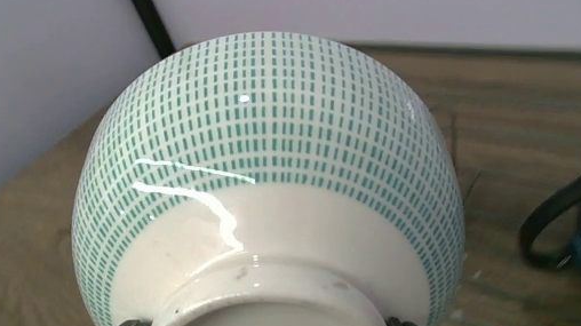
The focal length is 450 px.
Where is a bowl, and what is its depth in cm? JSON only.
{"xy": [264, 188], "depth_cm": 8.3}
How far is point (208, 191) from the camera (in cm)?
8.4
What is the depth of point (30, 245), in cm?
52.0
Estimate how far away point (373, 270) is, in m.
0.087
